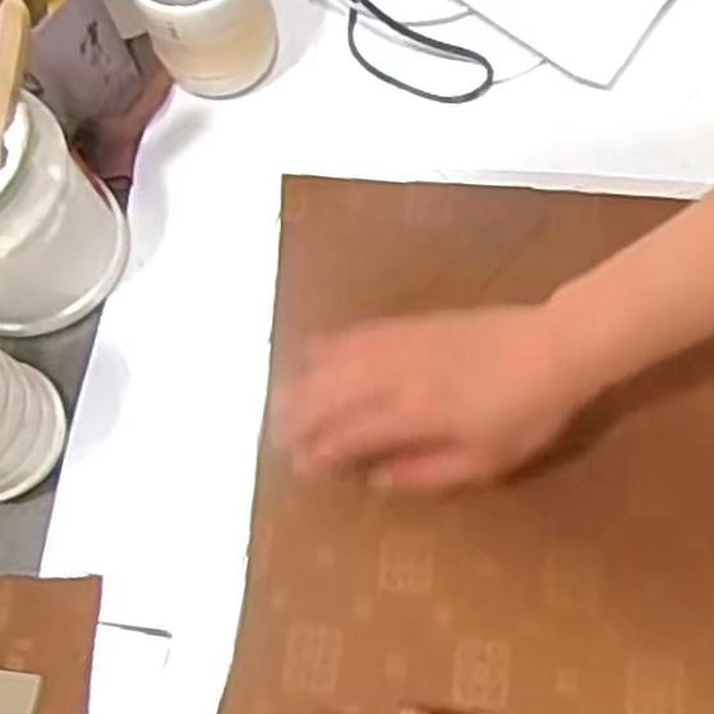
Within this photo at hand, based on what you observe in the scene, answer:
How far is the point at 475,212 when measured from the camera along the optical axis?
1.894 ft

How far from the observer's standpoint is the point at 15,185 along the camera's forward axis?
473 mm

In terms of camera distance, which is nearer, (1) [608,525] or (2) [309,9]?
(1) [608,525]

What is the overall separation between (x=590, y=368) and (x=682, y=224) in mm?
77

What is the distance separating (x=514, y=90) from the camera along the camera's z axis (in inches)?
23.97

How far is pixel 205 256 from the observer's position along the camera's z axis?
60.1 centimetres

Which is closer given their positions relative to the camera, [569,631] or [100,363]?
[569,631]

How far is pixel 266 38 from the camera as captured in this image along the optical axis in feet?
1.92

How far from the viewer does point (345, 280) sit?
0.58 metres

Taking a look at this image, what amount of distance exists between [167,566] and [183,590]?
0.053ft

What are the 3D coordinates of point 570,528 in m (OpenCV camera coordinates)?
(0.120, 0.096, 0.533)

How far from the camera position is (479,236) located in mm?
575

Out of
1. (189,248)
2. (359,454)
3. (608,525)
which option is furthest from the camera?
(189,248)

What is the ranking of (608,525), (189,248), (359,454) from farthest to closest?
(189,248) > (608,525) > (359,454)

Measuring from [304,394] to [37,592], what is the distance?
0.19 m

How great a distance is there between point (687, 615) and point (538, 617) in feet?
0.27

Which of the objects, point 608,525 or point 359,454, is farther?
point 608,525

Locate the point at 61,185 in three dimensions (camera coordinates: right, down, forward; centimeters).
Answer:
(-15.5, -9.1, 50.4)

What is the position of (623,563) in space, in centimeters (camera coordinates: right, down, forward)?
(14.8, 11.4, 52.6)

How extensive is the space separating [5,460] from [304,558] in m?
0.17

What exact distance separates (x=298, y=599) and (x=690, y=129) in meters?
0.38

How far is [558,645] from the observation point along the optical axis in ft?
1.69

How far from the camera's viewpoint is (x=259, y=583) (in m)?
0.54
